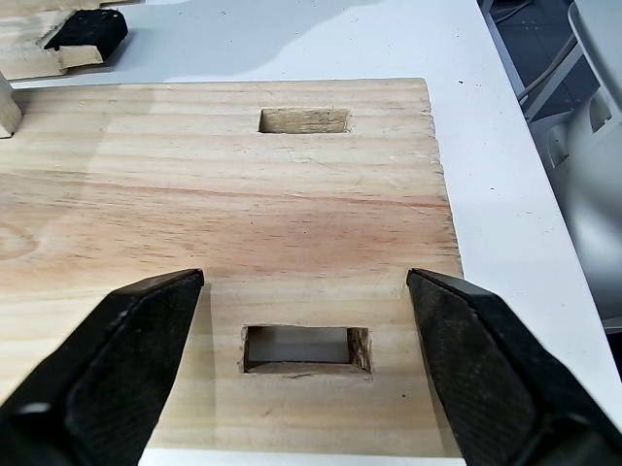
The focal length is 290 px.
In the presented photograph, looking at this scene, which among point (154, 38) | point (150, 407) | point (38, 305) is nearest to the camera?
point (150, 407)

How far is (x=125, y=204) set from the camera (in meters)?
0.11

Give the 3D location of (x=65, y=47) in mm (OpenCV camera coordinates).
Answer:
(-136, -115, 160)

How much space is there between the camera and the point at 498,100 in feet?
0.53

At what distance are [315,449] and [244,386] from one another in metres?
0.03

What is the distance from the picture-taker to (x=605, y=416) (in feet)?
0.16

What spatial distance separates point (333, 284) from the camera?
0.10m

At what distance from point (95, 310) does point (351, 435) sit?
6.9cm

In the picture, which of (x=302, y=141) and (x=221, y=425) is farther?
(x=302, y=141)

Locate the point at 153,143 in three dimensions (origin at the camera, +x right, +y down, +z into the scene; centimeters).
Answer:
(-6.3, -4.4, 11.7)

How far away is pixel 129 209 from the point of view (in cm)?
10.8

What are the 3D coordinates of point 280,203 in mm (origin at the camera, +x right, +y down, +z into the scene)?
(-11, -19, 107)

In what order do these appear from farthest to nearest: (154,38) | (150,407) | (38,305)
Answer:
(154,38) → (38,305) → (150,407)

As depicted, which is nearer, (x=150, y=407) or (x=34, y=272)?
(x=150, y=407)

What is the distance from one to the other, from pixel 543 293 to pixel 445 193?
0.06 m

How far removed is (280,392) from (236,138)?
0.309 ft

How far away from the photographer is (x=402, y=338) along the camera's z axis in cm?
8.9

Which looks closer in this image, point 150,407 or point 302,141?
point 150,407

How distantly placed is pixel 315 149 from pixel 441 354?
0.277 feet

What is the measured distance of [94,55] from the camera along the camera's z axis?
164 mm

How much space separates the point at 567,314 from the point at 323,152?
11.5 centimetres

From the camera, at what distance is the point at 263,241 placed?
0.334ft

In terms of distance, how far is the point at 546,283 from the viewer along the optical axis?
12.0 cm
